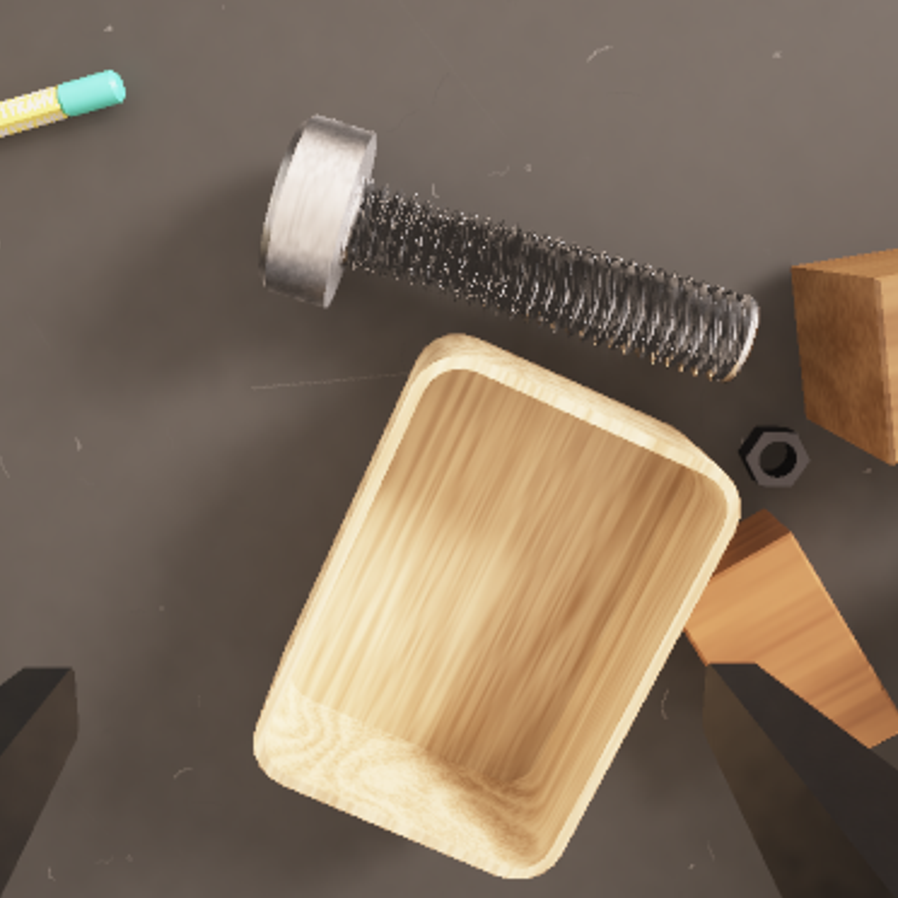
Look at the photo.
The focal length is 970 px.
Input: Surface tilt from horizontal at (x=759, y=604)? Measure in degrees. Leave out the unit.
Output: 0
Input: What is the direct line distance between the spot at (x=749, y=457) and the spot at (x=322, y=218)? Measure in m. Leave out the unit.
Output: 0.11
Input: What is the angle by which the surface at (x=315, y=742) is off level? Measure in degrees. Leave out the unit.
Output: 90
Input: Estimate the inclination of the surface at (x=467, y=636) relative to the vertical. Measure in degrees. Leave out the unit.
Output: 90
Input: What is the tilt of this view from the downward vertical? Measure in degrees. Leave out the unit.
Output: 14
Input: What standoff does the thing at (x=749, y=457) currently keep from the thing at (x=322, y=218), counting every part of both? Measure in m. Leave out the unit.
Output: 0.02
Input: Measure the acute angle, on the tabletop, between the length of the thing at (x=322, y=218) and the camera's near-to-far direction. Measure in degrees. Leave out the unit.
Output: 72
